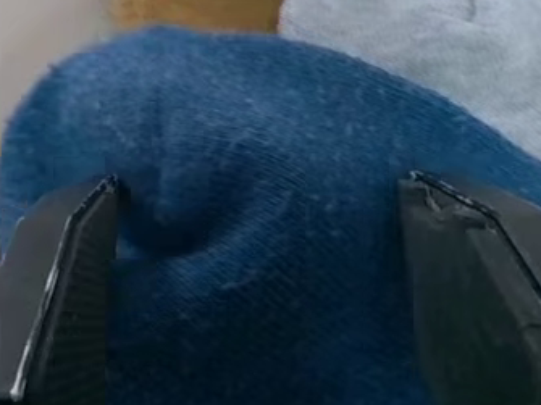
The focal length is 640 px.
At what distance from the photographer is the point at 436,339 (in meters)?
0.083

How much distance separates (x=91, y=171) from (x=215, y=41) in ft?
0.096

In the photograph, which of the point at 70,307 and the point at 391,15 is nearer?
the point at 70,307

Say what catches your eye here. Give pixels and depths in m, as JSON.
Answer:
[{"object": "blue sock", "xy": [257, 388], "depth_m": 0.090}]

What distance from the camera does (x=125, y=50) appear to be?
101 millimetres

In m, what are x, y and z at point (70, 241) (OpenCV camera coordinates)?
(-0.023, 0.004, 0.072)

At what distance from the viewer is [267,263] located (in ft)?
0.288

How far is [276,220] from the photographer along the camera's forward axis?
0.089m

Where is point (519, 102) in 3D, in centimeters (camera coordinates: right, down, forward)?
(4.8, -2.0, 12.7)

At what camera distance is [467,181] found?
0.295 feet

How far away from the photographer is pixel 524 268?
0.235ft

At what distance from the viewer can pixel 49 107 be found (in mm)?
100

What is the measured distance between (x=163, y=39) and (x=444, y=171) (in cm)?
4.9

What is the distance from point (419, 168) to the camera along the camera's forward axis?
0.099 metres

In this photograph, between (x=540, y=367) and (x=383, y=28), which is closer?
(x=540, y=367)

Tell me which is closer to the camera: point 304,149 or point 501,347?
point 501,347
